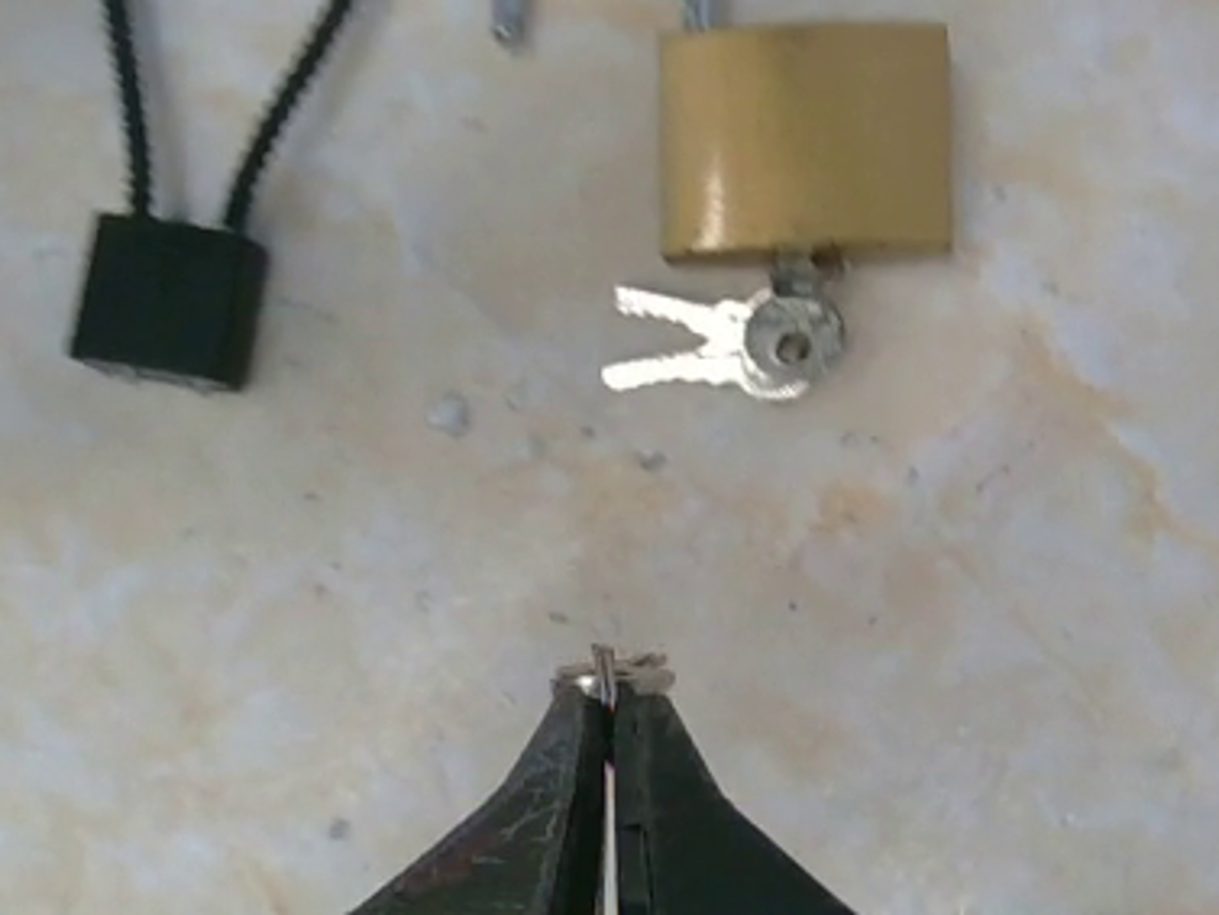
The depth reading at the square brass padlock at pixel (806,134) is 244 mm.
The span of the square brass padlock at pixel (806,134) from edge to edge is 56 mm.
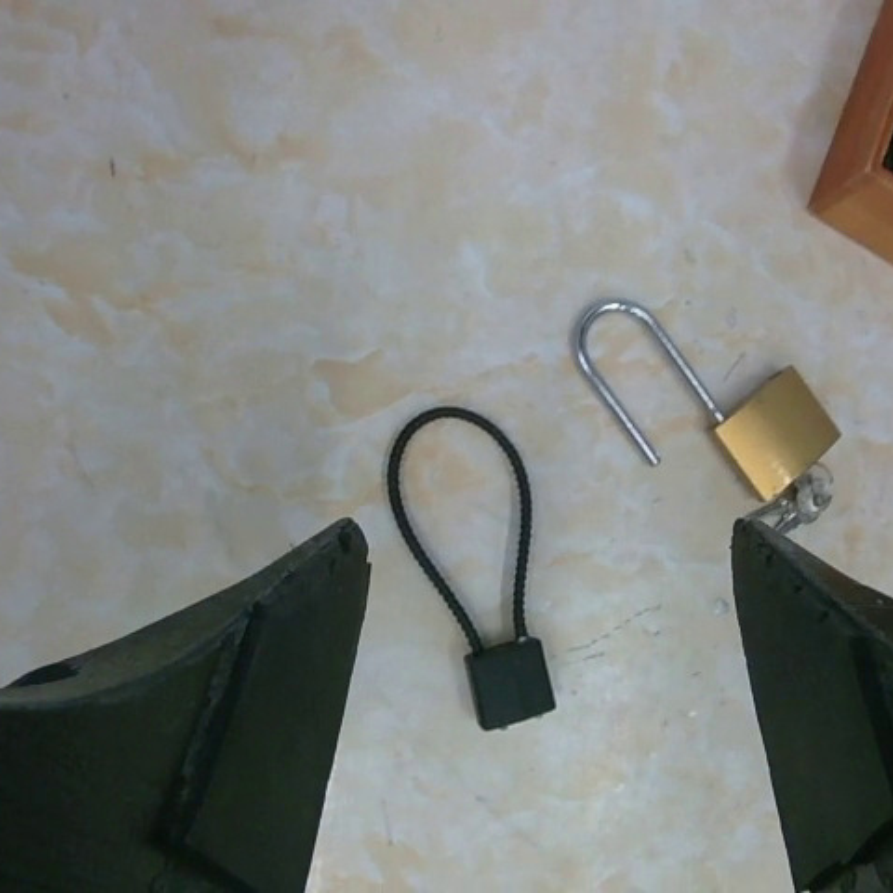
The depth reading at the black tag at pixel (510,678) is 305 mm.
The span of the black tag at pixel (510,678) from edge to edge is 32 mm.
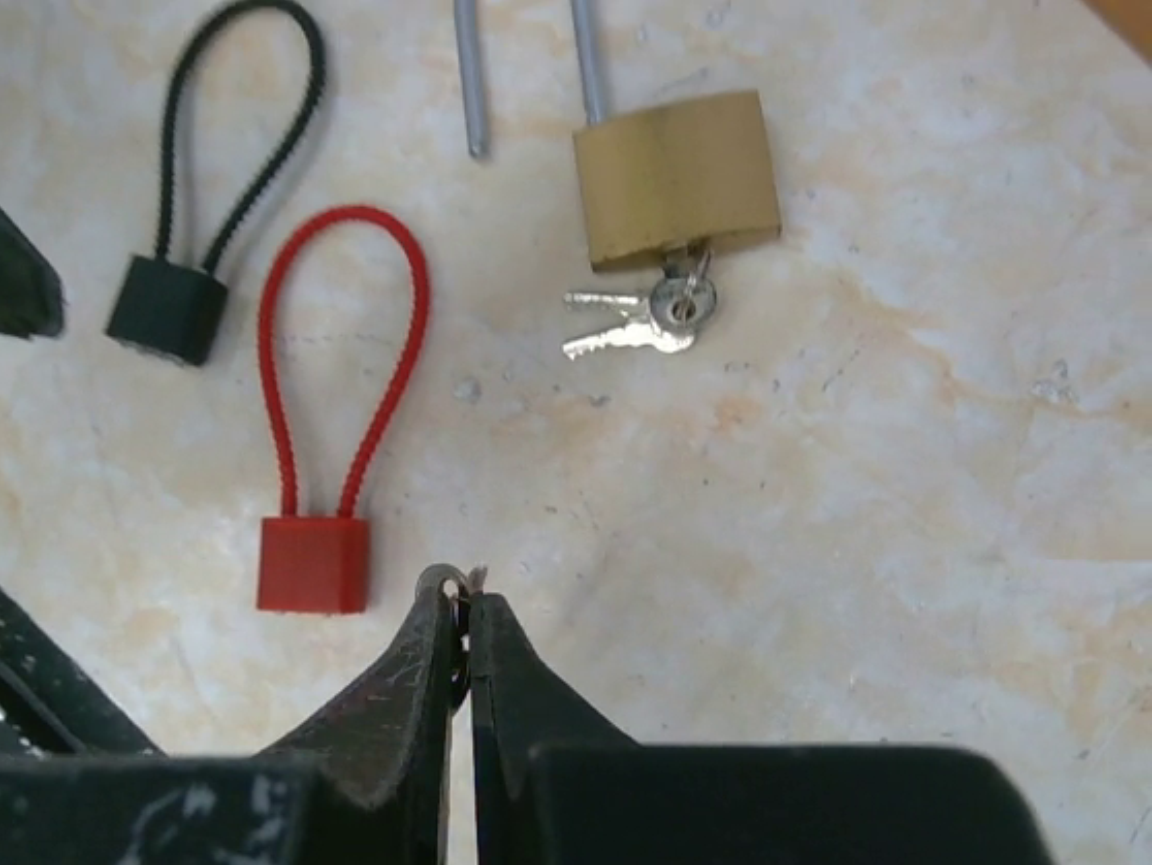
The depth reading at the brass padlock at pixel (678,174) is 240 mm.
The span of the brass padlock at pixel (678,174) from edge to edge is 55 mm.
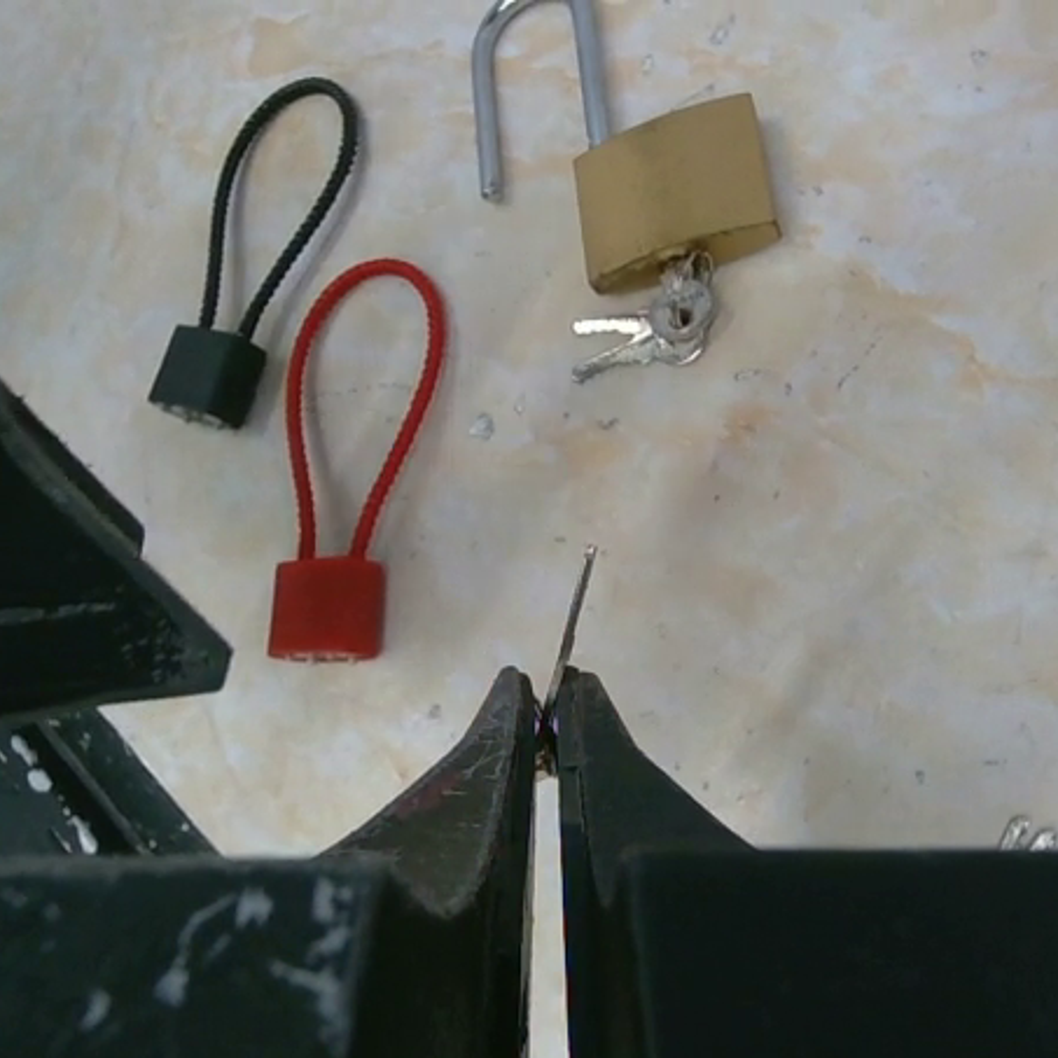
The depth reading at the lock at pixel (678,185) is 261 mm.
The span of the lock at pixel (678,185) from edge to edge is 55 mm.
